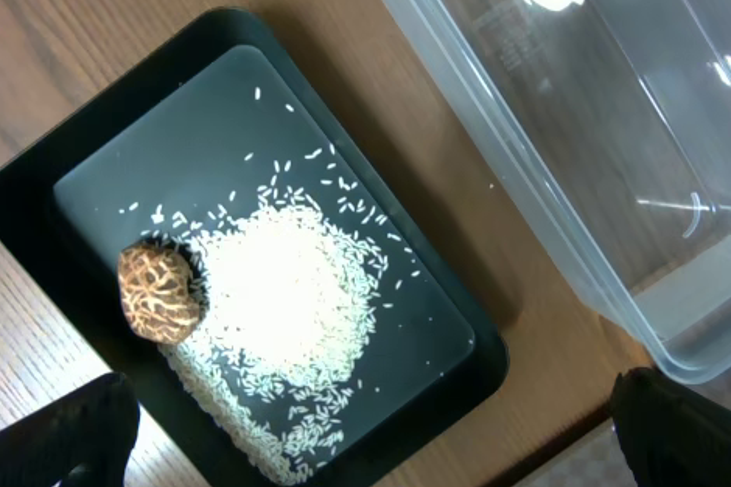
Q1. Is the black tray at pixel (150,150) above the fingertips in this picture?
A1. Yes

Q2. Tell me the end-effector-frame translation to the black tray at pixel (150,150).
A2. Left by 5.5 inches; down by 1.1 inches; forward by 9.0 inches

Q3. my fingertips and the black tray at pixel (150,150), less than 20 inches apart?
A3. Yes

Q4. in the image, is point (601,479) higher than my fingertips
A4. No

